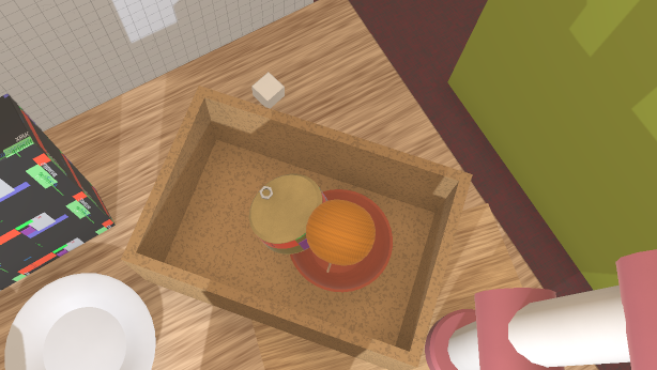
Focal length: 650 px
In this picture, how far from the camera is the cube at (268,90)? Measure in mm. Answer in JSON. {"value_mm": 789}
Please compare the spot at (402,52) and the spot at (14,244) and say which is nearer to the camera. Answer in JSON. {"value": "spot at (14,244)"}
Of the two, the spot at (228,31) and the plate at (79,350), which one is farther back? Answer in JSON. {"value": "spot at (228,31)"}
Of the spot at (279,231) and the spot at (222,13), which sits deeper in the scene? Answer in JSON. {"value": "spot at (222,13)"}
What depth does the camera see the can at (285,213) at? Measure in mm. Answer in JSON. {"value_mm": 686}
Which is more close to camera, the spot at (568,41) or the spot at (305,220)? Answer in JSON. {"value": "spot at (305,220)"}
